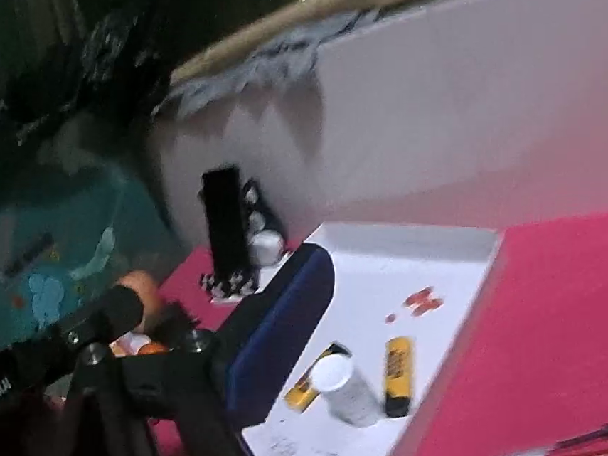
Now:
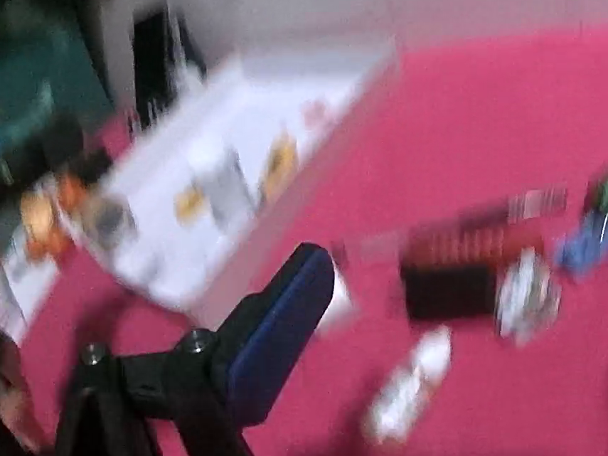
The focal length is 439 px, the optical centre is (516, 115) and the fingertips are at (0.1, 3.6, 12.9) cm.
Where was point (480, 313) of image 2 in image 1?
out of view
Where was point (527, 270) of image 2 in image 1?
out of view
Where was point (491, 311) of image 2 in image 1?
out of view
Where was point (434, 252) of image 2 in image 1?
out of view
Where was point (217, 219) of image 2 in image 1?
[343, 420]
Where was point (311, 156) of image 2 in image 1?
[440, 364]
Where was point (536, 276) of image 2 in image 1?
out of view
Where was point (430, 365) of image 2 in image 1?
out of view
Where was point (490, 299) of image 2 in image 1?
out of view
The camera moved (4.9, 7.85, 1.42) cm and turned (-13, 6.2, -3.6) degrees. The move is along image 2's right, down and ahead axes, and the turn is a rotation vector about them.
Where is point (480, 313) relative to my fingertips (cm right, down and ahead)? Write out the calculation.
In image 1: out of view, so can't triangulate
Estimated depth ≈ 18.4 cm
Right of the camera ≈ -1.6 cm
Down from the camera ≈ 9.0 cm
Offset = (right, down, depth) - fingertips = (-1.6, 9.0, 18.4) - (0.1, 3.6, 12.9) = (-1.7, 5.4, 5.5) cm
Between the fingers? no
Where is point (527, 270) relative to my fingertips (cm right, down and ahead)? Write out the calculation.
In image 1: out of view, so can't triangulate
Estimated depth ≈ 20.0 cm
Right of the camera ≈ 0.5 cm
Down from the camera ≈ 7.4 cm
Offset = (right, down, depth) - fingertips = (0.5, 7.4, 20.0) - (0.1, 3.6, 12.9) = (0.4, 3.8, 7.1) cm
Between the fingers? no
